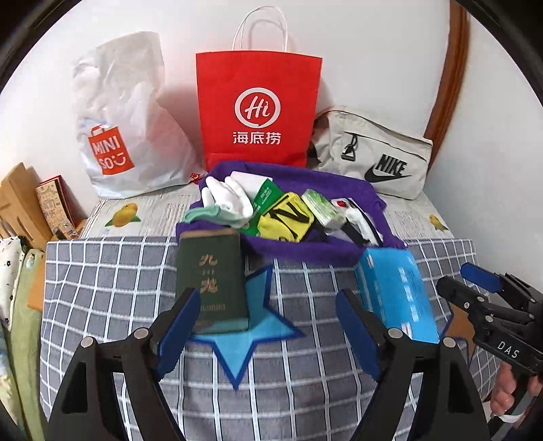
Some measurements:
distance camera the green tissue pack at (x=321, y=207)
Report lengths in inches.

13.1 inches

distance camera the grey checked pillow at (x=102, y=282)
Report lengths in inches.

9.7 inches

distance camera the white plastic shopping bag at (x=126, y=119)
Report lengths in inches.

9.3 inches

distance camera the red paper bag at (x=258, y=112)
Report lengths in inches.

13.6 inches

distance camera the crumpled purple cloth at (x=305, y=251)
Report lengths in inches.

11.6 inches

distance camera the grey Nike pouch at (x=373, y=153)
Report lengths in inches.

15.7 inches

